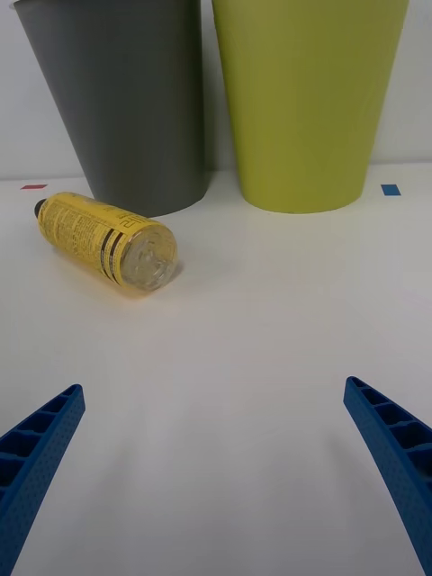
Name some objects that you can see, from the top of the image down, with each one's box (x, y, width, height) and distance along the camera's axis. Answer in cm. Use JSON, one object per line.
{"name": "lime green bin", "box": [213, 0, 196, 212], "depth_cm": 32.7}
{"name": "dark gray bin", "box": [14, 0, 191, 217], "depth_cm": 34.8}
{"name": "yellow plastic bottle", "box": [35, 193, 142, 99], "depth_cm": 27.9}

